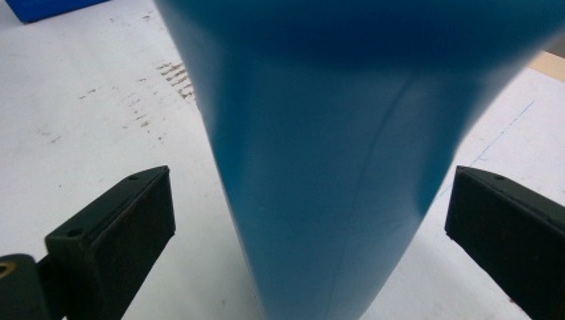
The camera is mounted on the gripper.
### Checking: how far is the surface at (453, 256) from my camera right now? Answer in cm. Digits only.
16.4

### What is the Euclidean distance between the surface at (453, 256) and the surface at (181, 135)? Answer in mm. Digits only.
202

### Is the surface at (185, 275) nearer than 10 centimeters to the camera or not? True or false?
false

